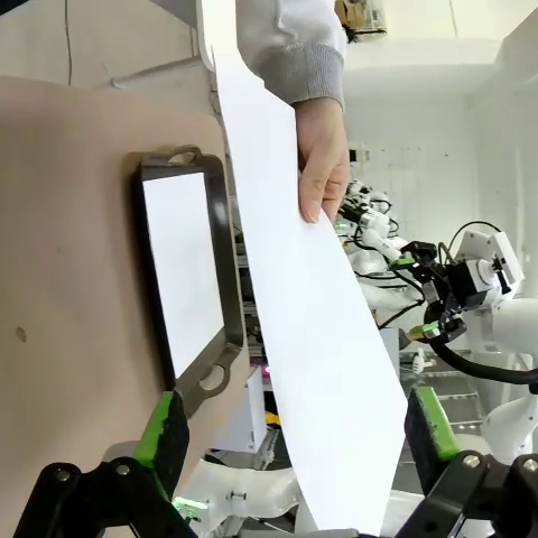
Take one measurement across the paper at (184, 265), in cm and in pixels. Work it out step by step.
Real size ~ 29.6 cm
Opposite edges: (172, 177), (197, 355)
Size in pixels = sqrt((197 - 172)**2 + (355 - 177)**2) = 180 px
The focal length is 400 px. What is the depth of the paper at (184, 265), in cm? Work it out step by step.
Distance = focal length * real size / size in pixels = 400 * 29.6 / 180 = 65.8 cm
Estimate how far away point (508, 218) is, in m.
3.745
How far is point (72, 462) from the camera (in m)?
0.356
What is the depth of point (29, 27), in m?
1.132
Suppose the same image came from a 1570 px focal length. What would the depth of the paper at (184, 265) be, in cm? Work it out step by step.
Distance = focal length * real size / size in pixels = 1570 * 29.6 / 180 = 258.2 cm
